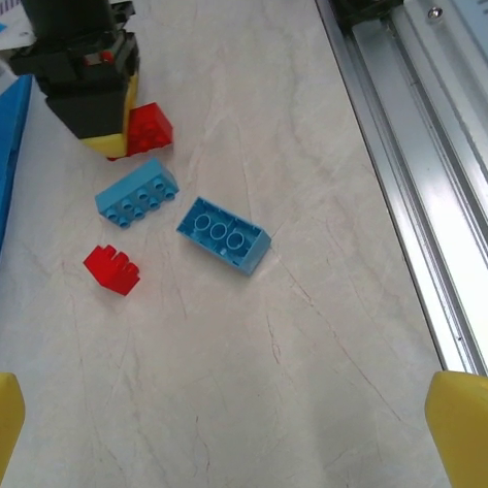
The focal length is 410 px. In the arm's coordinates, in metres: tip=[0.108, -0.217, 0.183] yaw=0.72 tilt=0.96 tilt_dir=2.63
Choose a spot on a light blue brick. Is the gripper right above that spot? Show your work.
Light blue brick: pixel (230, 237)
Where the gripper would land: (347, 412)
Error right in the picture: about -0.063 m
Error up in the picture: about 0.115 m
Picture right, in the arm's axes = (cos(yaw), sin(yaw)) = (cos(0.72), sin(0.72)) = (0.752, 0.659)
Picture up, in the arm's axes = (-sin(yaw), cos(yaw)) = (-0.659, 0.752)
Move = error right * picture right + error up * picture up = -0.063 * (0.752, 0.659) + 0.115 * (-0.659, 0.752) = (-0.123, 0.045) m
New position = tip + move = (0.108, -0.217) + (-0.123, 0.045) = (-0.015, -0.172) m
Length of the move = sqrt((-0.123)^2 + 0.045^2) = 0.131 m
Lined up (within 0.02 m)? 0.131 >= 0.02, so no
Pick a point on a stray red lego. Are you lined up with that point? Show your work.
Stray red lego: pixel (116, 273)
Where the gripper would land: (347, 412)
Error right in the picture: about -0.155 m
Error up in the picture: about 0.100 m
Picture right, in the arm's axes = (cos(yaw), sin(yaw)) = (cos(0.72), sin(0.72)) = (0.752, 0.659)
Picture up, in the arm's axes = (-sin(yaw), cos(yaw)) = (-0.659, 0.752)
Move = error right * picture right + error up * picture up = -0.155 * (0.752, 0.659) + 0.100 * (-0.659, 0.752) = (-0.182, -0.027) m
New position = tip + move = (0.108, -0.217) + (-0.182, -0.027) = (-0.074, -0.244) m
Length of the move = sqrt((-0.182)^2 + (-0.027)^2) = 0.184 m
Lined up (within 0.02 m)? 0.184 >= 0.02, so no
